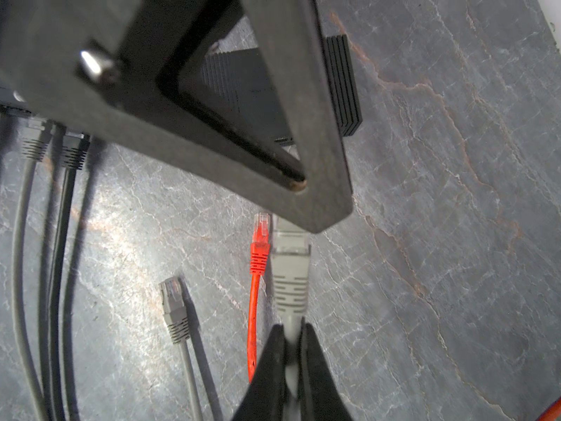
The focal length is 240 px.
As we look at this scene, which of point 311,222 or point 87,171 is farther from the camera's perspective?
point 87,171

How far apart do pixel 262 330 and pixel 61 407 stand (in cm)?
15.1

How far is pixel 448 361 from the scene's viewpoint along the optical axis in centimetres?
19.1

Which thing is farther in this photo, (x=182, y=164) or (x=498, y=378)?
(x=498, y=378)

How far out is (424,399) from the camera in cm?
18.9

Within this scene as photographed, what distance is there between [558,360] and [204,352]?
0.955 feet

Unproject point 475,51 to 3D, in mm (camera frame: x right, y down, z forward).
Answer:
(178, -136, 204)

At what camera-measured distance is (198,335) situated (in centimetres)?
18.9

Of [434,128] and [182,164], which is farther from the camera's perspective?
[434,128]

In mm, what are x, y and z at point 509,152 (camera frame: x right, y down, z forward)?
(204, -48, 200)

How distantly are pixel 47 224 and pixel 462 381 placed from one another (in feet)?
1.148

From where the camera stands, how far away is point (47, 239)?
192mm

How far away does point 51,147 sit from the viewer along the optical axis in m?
0.195

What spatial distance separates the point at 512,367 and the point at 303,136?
269 mm

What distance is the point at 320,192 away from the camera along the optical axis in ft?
0.207

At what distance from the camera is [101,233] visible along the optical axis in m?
0.193

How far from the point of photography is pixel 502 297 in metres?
0.194

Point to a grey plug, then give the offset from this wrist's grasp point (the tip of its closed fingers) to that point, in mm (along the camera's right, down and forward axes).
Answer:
[290, 269], offset (1, -27, -10)
